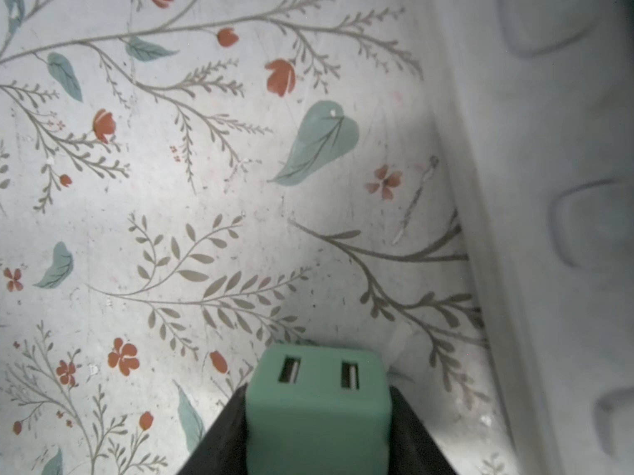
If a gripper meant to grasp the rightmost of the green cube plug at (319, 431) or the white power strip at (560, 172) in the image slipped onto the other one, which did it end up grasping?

the green cube plug

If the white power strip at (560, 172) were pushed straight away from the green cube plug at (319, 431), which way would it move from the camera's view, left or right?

right

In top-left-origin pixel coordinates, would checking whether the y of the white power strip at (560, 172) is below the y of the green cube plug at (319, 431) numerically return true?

yes

